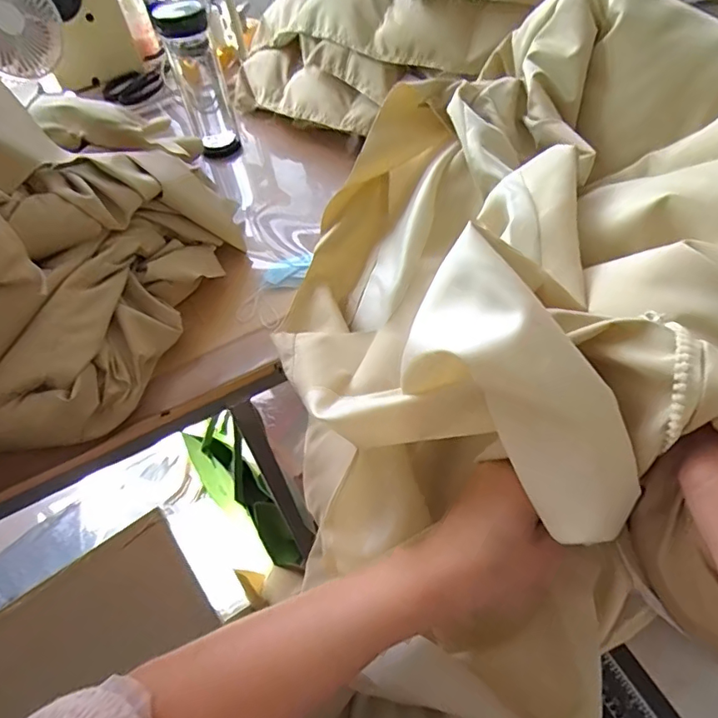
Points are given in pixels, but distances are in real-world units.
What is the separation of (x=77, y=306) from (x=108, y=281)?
1.85 inches

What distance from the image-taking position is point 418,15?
65.6 cm

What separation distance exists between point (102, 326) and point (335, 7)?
55.3 centimetres

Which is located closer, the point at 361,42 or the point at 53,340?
the point at 53,340

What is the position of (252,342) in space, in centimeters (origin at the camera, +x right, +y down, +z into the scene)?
(-11.1, -1.6, 54.4)

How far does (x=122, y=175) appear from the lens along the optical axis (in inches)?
21.41

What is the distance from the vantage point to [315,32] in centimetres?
73.3

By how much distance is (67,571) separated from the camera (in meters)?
0.700

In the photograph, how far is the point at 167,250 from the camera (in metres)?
0.563

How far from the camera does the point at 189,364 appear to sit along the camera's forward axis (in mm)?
547

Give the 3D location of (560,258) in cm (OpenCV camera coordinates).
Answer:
(10.9, -5.4, 27.7)

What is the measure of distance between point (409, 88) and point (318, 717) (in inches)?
19.83

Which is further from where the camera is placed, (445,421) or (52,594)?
(52,594)

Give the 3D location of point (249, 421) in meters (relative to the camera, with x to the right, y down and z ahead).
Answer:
(-0.122, 0.071, 0.578)

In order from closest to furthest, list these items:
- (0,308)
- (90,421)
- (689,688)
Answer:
(689,688), (0,308), (90,421)

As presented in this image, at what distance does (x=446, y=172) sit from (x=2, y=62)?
0.735m

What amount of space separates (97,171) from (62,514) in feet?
3.353

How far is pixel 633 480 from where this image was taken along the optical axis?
184 mm

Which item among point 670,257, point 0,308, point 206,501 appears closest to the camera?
point 670,257

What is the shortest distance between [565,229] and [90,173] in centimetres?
46.7

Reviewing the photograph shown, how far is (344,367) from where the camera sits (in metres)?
0.365

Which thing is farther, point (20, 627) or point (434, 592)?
point (20, 627)

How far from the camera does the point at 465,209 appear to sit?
40.5cm
